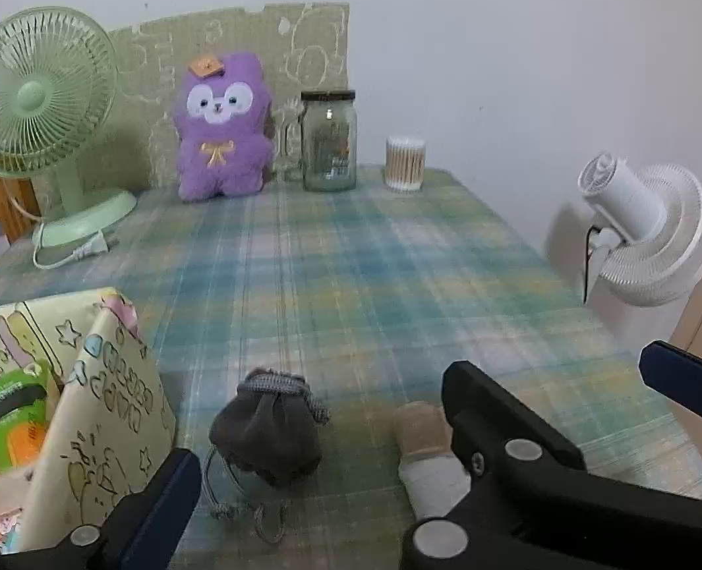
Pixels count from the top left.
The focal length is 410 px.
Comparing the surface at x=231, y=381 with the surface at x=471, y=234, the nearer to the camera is the surface at x=231, y=381.
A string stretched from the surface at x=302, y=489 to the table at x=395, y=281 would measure 8 inches.
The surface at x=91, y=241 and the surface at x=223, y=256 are 7 inches apart.
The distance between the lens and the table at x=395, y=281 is 14 inches.
